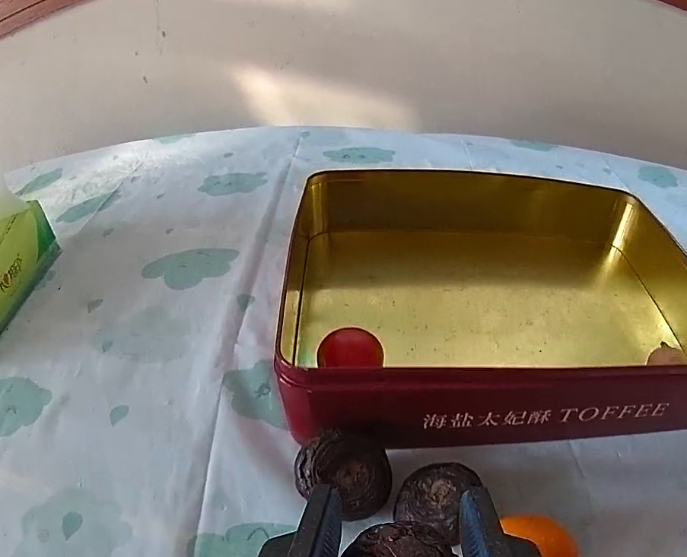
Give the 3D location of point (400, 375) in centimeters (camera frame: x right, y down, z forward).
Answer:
(2.1, 3.6, 16.8)

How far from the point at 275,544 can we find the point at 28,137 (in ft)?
2.749

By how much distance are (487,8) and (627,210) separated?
36.4 cm

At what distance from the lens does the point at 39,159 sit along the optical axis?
67.7cm

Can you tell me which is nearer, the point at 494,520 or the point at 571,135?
the point at 494,520

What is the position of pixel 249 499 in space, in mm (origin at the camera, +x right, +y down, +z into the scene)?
(-42, 91, 178)

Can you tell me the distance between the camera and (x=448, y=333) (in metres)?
0.251

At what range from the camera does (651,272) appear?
275mm

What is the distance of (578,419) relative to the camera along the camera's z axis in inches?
7.21

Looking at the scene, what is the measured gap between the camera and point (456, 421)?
18.2 cm

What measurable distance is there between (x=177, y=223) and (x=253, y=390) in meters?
0.195

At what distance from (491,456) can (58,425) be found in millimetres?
224

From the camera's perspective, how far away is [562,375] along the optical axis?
165 mm

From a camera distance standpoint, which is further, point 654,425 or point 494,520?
point 654,425

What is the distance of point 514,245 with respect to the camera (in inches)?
12.65

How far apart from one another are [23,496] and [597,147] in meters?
0.730

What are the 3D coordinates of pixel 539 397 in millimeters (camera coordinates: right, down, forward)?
(79, 46, 172)

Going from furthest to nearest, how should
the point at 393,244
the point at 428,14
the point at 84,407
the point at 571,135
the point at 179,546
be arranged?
the point at 571,135 → the point at 428,14 → the point at 393,244 → the point at 84,407 → the point at 179,546

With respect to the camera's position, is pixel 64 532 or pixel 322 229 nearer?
pixel 64 532

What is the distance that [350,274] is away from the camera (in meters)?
0.295

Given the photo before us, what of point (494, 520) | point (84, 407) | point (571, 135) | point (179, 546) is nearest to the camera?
point (494, 520)

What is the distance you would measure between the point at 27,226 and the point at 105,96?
1.353ft

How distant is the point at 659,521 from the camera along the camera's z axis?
152 millimetres
